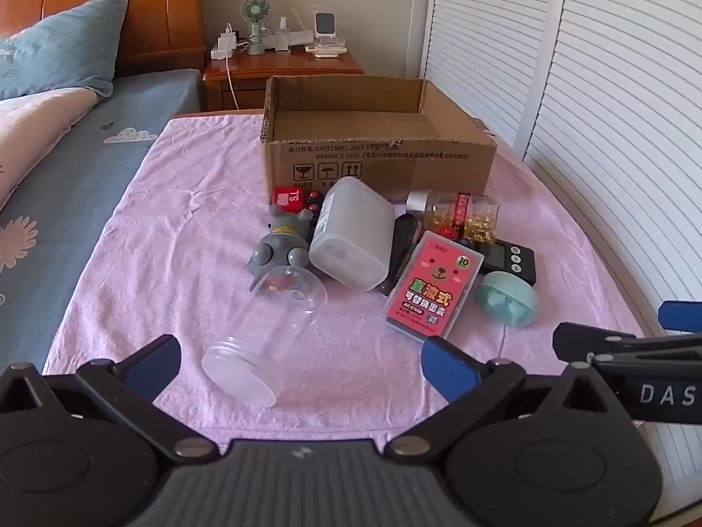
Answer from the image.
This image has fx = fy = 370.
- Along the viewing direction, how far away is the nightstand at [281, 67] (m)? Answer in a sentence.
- The camera sees the nightstand at [281, 67] at a depth of 0.999 m.
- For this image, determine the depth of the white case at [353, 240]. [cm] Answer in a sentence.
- The estimated depth of the white case at [353, 240] from the camera is 27.6 cm.
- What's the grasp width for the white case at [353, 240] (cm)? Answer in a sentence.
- The real-world width of the white case at [353, 240] is close to 6.4 cm.
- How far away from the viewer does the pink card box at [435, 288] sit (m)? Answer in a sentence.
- Looking through the camera, the pink card box at [435, 288] is about 0.274 m away.
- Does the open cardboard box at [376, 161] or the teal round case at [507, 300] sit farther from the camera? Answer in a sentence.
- Of the pair the open cardboard box at [376, 161] and the teal round case at [507, 300], the one farther out is the open cardboard box.
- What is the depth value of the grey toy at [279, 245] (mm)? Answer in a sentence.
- The camera sees the grey toy at [279, 245] at a depth of 289 mm.
